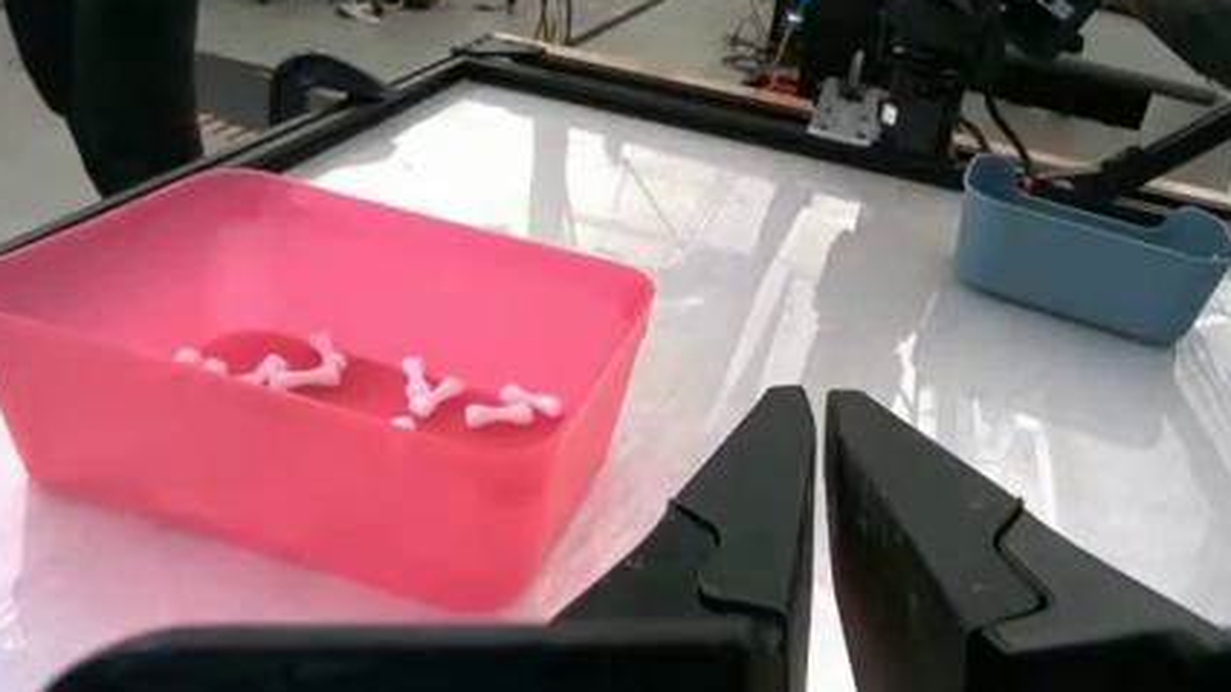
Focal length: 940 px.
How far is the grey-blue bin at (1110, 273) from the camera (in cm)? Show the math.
Actual span ≈ 13.8 cm
Opposite edges: (962, 220), (1214, 287)
Span in pixels = √((1214 - 962)² + (287 - 220)²) = 261 px
Distance from the camera = focal length · actual span / span in pixels = 940 · 13.8 / 261 = 49.7 cm
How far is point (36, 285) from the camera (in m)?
0.289
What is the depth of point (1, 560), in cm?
26.5
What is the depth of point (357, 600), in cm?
27.5
